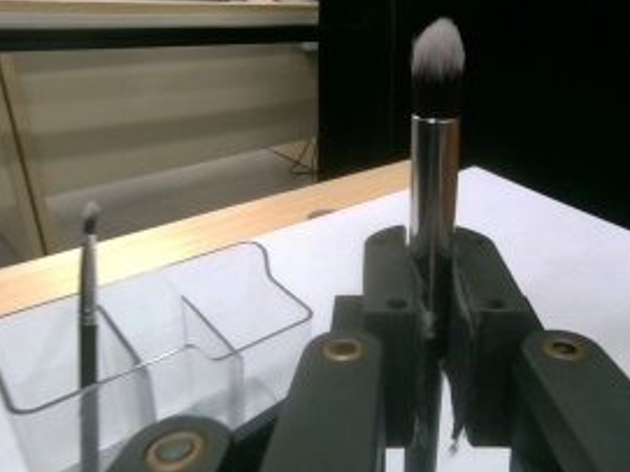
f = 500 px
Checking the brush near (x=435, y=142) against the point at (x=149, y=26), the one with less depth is the brush near (x=435, y=142).
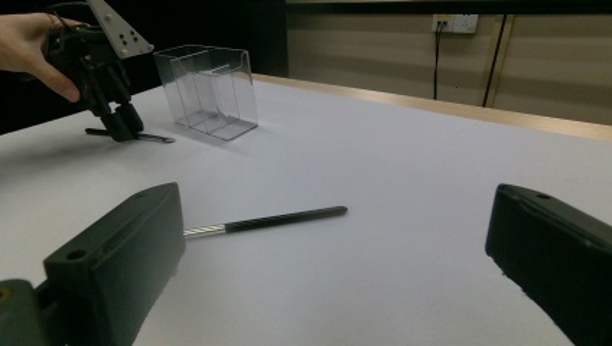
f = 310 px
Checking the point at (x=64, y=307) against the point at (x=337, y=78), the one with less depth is the point at (x=64, y=307).
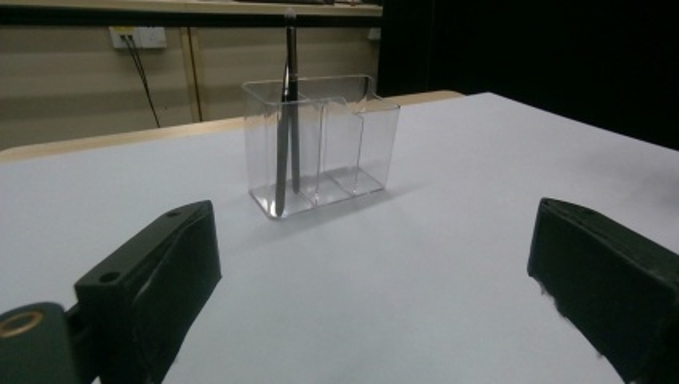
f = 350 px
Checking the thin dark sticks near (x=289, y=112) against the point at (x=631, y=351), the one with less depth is the point at (x=631, y=351).
